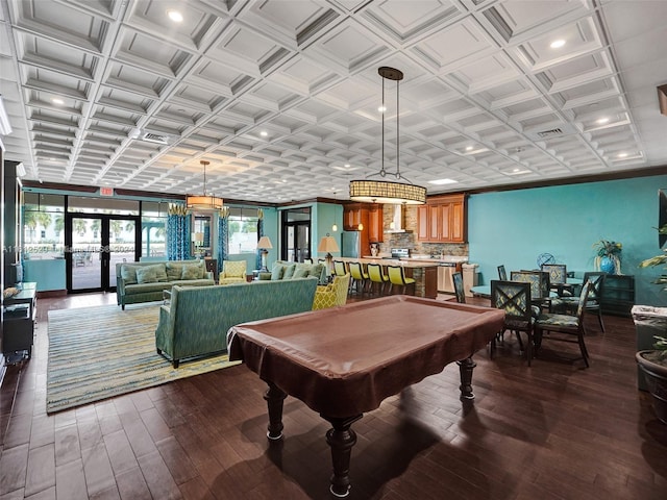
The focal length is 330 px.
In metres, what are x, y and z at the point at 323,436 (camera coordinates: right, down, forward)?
(-0.07, 1.41, 2.47)

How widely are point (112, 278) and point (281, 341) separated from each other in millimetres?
9635

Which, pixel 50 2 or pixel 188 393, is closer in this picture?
pixel 50 2

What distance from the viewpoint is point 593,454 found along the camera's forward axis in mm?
2232

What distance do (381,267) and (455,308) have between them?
4.43 m

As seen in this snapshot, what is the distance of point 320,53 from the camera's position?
262 centimetres

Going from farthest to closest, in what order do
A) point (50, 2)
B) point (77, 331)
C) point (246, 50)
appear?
point (77, 331) > point (246, 50) > point (50, 2)

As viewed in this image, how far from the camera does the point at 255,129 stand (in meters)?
4.36

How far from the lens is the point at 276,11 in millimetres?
2209

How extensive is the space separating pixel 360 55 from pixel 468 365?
113 inches

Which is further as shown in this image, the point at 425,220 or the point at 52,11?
the point at 425,220

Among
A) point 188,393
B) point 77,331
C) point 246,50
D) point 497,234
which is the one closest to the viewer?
point 246,50

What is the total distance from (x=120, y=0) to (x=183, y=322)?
9.73 ft

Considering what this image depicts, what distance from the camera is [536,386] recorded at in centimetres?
330

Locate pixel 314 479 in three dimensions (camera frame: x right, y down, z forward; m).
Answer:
(-0.12, 1.40, 2.01)

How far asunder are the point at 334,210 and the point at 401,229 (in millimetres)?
2541

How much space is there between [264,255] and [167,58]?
26.8ft

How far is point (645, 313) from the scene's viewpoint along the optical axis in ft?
10.8

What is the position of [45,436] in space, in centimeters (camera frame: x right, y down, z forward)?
(-214, 139, 244)

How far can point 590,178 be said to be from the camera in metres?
6.98

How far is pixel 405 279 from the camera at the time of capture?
285 inches

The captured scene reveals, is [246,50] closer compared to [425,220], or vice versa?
[246,50]

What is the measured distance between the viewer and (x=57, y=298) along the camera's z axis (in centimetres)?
827
